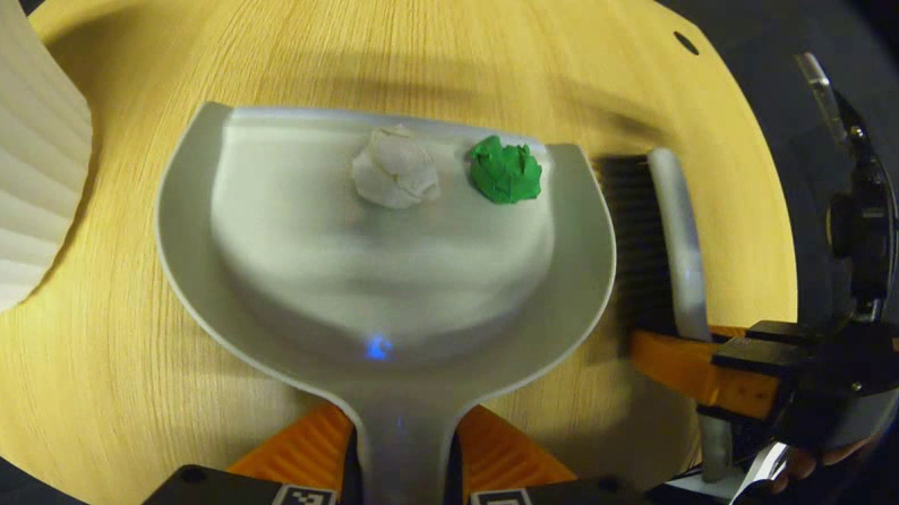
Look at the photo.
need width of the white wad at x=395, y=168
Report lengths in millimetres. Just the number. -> 40
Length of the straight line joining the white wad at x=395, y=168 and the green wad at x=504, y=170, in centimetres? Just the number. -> 5.7
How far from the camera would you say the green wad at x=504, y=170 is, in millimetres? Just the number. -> 173
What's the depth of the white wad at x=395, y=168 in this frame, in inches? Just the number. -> 6.3
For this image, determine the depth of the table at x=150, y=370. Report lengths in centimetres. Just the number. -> 14.4
